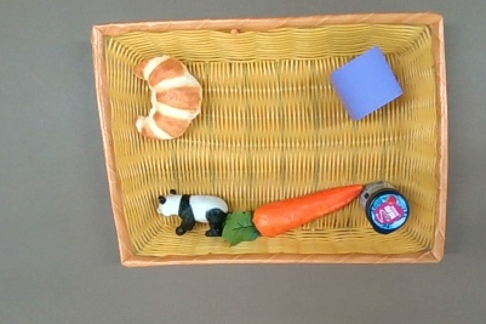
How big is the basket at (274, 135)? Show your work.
Real span ~ 39.7 cm
Edges: (103, 143), (446, 136)
Span in the image = sqrt((446 - 103)**2 + (143 - 136)**2) = 343 px
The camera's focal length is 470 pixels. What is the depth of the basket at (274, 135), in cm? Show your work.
Depth = focal length * real span / span in the image = 470 * 39.7 / 343 = 54.4 cm
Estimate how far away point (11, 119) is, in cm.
61.3
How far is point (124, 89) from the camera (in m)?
0.57
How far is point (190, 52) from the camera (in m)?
0.57
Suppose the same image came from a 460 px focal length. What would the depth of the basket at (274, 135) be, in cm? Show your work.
Depth = focal length * real span / span in the image = 460 * 39.7 / 343 = 53.2 cm
